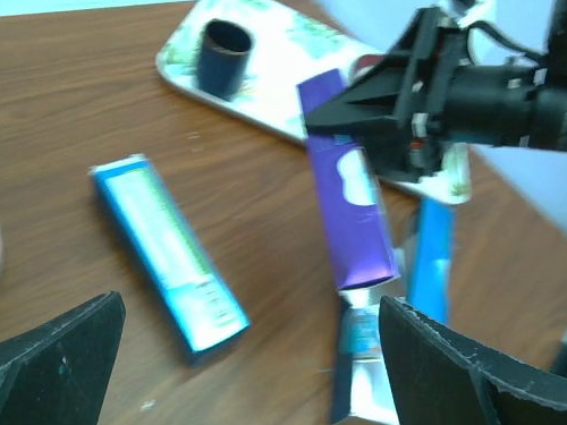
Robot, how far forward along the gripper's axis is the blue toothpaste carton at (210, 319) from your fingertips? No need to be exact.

10 cm

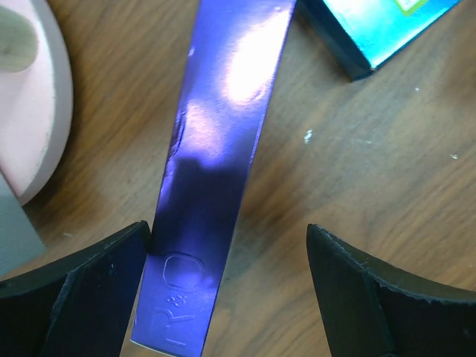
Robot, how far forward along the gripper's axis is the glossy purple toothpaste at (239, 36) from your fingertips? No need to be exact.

5 cm

